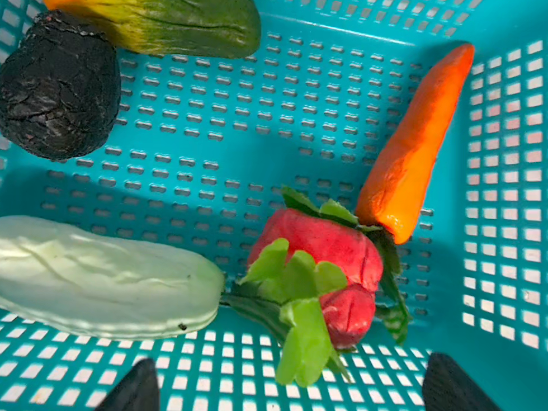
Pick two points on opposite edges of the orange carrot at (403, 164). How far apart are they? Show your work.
Actual size ≈ 11.6 cm
Opposite edges: (382, 226), (440, 61)
Size in pixels = √((440 - 382)² + (226 - 61)²) = 175 px
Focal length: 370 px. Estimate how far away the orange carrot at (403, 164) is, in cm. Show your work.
Distance from the camera = focal length × actual size / size in pixels = 370 × 11.6 / 175 = 24.5 cm
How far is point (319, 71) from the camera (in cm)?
27.0
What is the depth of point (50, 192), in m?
0.228
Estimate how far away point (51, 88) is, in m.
0.184
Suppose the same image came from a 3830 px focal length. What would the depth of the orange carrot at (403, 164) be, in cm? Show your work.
Distance from the camera = focal length × actual size / size in pixels = 3830 × 11.6 / 175 = 253.9 cm
